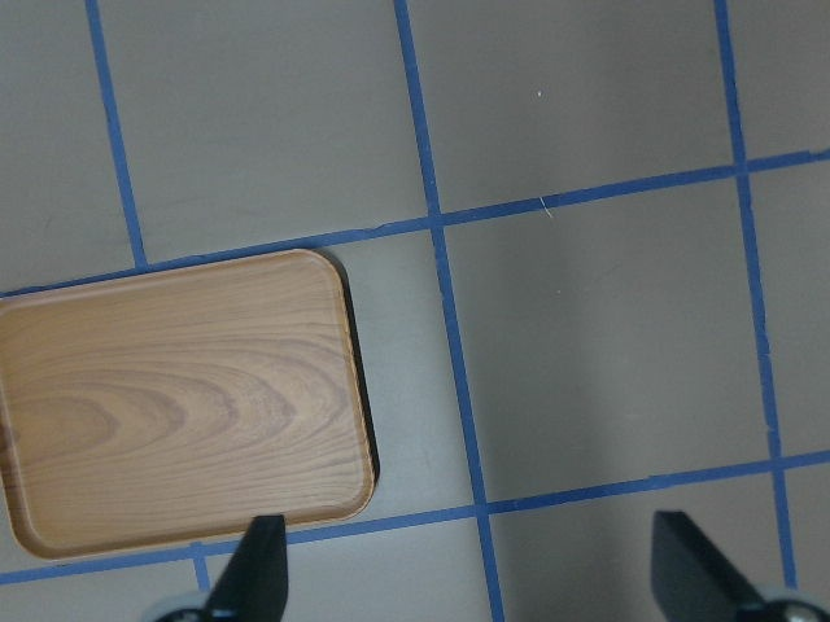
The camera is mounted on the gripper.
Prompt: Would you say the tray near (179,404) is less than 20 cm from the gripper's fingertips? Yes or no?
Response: No

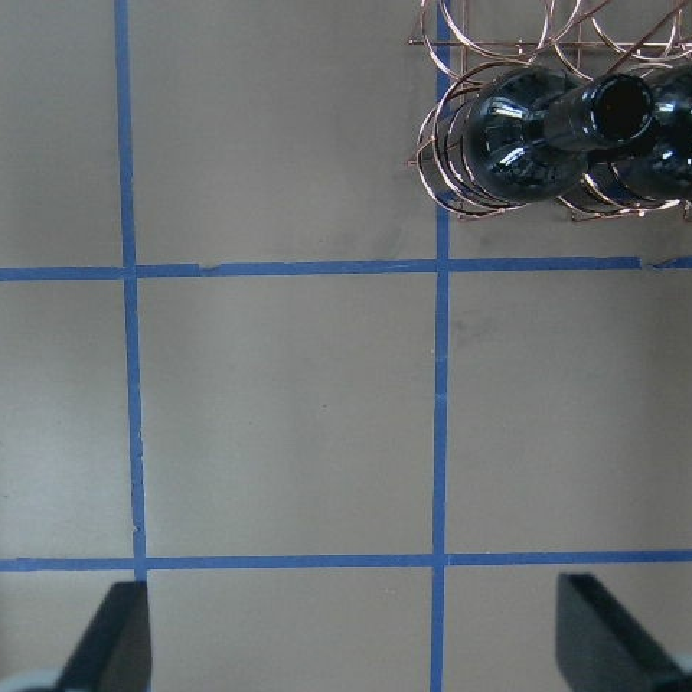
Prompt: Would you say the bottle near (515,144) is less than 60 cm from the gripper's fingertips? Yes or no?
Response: Yes

